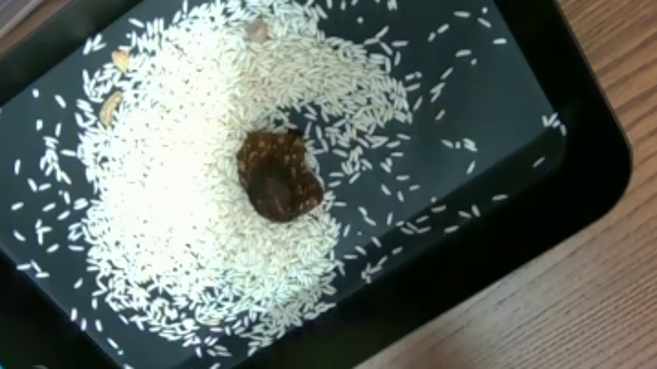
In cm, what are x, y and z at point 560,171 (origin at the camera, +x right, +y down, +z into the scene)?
(11.1, -0.6, 28.2)

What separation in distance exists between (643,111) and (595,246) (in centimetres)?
7.2

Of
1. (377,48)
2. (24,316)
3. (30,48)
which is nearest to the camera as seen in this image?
(30,48)

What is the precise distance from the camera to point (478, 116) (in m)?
0.272

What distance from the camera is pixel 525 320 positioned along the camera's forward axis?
31.6 centimetres

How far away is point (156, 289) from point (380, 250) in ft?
0.364

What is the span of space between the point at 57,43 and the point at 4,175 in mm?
72

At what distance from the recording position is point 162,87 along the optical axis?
0.847ft

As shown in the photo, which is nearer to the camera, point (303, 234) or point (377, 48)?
point (377, 48)

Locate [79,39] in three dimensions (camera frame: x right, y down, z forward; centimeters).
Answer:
(-10.2, -6.0, 24.6)

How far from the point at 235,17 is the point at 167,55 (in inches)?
1.31

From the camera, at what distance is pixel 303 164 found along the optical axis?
267mm

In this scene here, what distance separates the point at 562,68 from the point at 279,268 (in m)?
0.158

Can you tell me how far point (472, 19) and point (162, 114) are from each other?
14.1 cm

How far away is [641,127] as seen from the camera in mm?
282

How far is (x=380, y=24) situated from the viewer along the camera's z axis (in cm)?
25.6

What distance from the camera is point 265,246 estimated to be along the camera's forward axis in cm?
28.4

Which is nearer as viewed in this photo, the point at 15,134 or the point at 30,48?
the point at 30,48

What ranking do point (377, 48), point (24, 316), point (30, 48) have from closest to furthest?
point (30, 48) → point (377, 48) → point (24, 316)

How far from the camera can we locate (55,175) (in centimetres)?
27.0

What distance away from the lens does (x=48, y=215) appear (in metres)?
0.277

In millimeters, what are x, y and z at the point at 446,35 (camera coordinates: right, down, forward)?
(52, -65, 259)
